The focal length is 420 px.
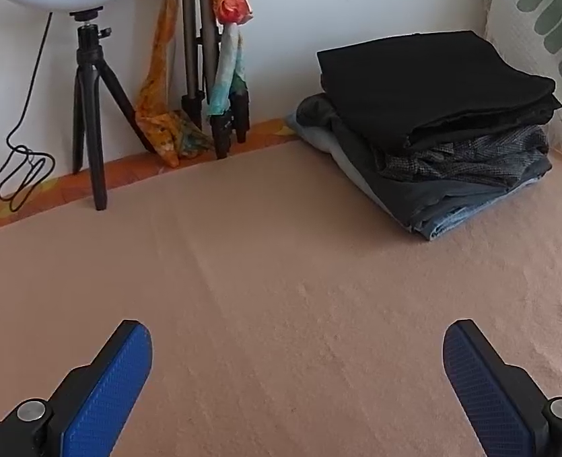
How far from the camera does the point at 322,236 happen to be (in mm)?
411

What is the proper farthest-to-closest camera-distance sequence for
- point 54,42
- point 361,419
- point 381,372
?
point 54,42 → point 381,372 → point 361,419

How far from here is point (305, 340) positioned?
1.038ft

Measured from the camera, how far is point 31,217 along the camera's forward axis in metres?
0.44

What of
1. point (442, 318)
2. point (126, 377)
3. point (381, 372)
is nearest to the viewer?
point (126, 377)

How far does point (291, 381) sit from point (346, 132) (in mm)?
275

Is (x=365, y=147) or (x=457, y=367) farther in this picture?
(x=365, y=147)

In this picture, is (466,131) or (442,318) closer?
(442,318)

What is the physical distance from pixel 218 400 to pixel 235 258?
0.481 ft

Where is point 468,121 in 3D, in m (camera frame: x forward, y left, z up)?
(0.372, -0.185, 0.105)

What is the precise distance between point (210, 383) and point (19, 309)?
20.7cm

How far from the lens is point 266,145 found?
22.05 inches

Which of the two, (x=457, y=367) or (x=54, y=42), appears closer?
(x=457, y=367)

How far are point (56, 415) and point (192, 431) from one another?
211 millimetres

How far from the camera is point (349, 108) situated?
44.9cm

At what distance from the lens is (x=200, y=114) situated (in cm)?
53.6

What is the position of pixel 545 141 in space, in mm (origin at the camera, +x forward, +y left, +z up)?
(414, -314, 102)

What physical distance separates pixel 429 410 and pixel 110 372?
0.25 metres

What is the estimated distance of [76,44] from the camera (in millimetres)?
427

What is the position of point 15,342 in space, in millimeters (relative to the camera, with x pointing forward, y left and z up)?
(307, 238, -104)

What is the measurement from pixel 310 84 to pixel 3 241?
1.612ft

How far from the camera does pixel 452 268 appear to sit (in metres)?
0.37

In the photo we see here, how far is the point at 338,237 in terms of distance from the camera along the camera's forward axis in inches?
16.08
